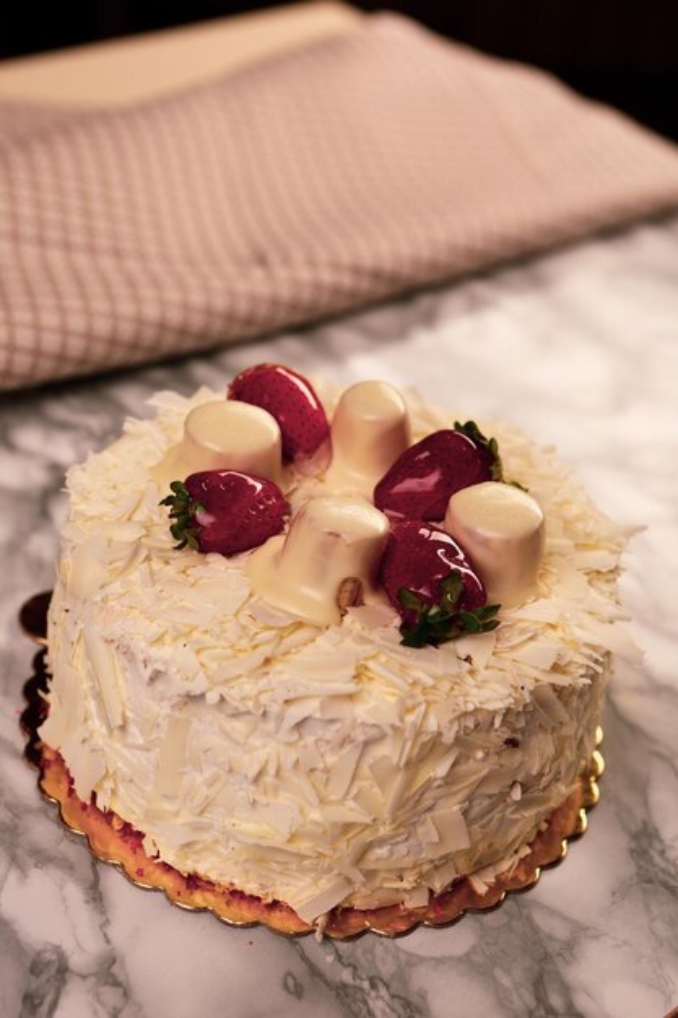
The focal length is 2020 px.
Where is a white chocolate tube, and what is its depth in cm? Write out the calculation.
Location: (321, 558)
Endpoints: (264, 599), (381, 513)
Apparent size = sqrt((381 - 264)**2 + (599 - 513)**2) = 145 px
Physical size ~ 4.5 cm
Depth = focal length * physical size / apparent size = 2020 * 4.5 / 145 = 62.7 cm
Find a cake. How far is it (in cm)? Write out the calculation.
Location: (329, 639)
Endpoints: (51, 605), (607, 678)
Apparent size = sqrt((607 - 51)**2 + (678 - 605)**2) = 561 px
Physical size ~ 17.4 cm
Depth = focal length * physical size / apparent size = 2020 * 17.4 / 561 = 62.7 cm
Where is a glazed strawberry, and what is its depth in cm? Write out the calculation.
Location: (225, 511)
Endpoints: (161, 504), (288, 509)
Apparent size = sqrt((288 - 161)**2 + (509 - 504)**2) = 127 px
Physical size ~ 4.0 cm
Depth = focal length * physical size / apparent size = 2020 * 4.0 / 127 = 63.6 cm
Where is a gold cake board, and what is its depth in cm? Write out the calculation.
Location: (249, 906)
Endpoints: (44, 794), (532, 887)
Apparent size = sqrt((532 - 44)**2 + (887 - 794)**2) = 497 px
Physical size ~ 16.1 cm
Depth = focal length * physical size / apparent size = 2020 * 16.1 / 497 = 65.4 cm
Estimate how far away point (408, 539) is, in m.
0.623
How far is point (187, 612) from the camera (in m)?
0.617
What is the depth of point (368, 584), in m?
0.628
